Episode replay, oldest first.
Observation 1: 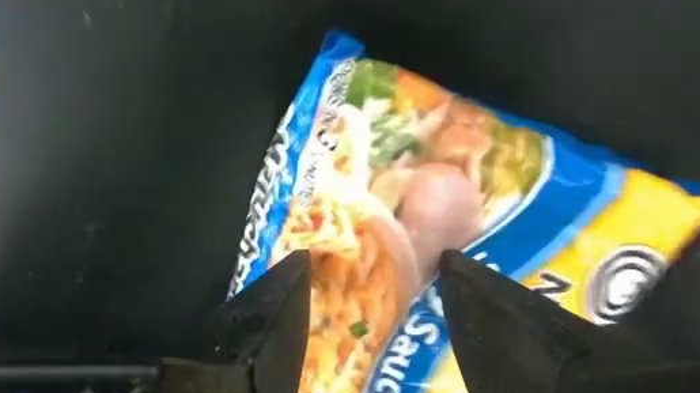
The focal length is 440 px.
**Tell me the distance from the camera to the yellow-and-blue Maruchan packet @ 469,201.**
Approximately 0.107 m.

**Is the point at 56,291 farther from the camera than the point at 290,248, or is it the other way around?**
The point at 56,291.

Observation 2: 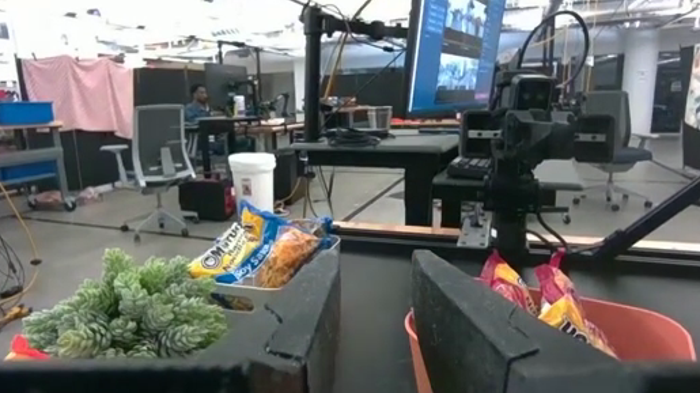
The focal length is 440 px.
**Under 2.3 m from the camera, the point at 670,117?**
No.

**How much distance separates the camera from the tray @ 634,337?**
Approximately 0.397 m.

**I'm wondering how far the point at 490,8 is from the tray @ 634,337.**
Approximately 1.167 m.

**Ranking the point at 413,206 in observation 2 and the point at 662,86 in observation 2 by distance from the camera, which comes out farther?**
The point at 662,86 in observation 2.

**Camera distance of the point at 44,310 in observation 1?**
Approximately 0.165 m.

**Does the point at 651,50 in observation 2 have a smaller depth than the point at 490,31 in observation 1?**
No.

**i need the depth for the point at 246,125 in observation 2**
Approximately 4.276 m.

